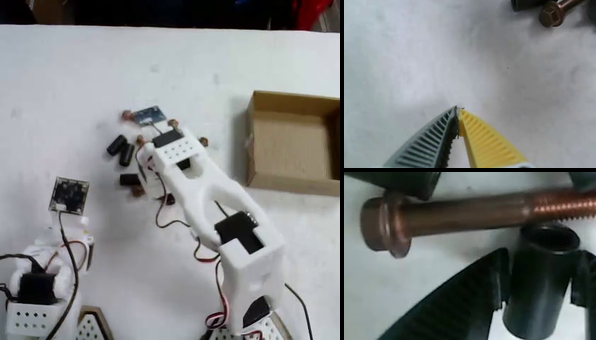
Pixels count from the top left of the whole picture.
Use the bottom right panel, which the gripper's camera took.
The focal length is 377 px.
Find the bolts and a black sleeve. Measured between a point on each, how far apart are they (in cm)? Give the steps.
Bolts: at (495, 213), depth ≈ 11.5 cm
Black sleeve: at (541, 279), depth ≈ 11.5 cm
Offset across the image ≈ 2.5 cm
Depth offset = 11.5 - 11.5 = 0.0 cm
Straight-line distance = sqrt(offset across the image^2 + depth offset^2) = sqrt(2.5^2 + 0.0^2) = 2.5 cm
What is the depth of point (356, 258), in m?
0.132
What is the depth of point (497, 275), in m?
0.116
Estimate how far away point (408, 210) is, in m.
0.117
